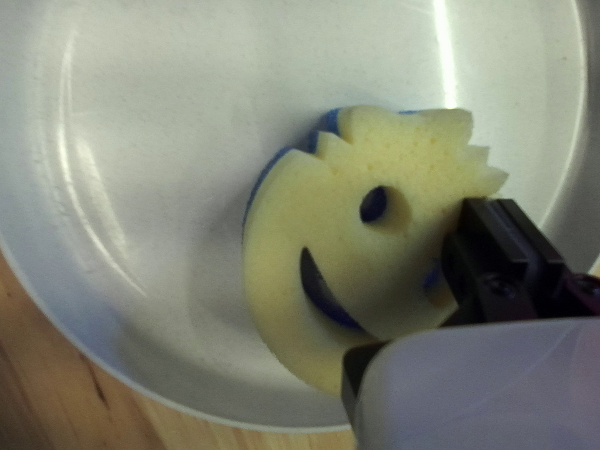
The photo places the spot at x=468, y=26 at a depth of 17.7 centimeters.
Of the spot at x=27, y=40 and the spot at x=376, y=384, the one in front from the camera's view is the spot at x=376, y=384.
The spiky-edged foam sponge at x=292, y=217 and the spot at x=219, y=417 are 8.6 centimeters apart.
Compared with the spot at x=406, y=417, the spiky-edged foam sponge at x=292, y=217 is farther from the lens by 7.9 centimeters.
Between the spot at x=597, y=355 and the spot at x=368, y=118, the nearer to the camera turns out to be the spot at x=597, y=355.
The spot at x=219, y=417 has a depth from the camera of 17.0 centimeters.
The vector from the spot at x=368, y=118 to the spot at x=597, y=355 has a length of 9.2 centimeters.
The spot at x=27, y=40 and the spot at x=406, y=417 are 15.5 centimeters apart.
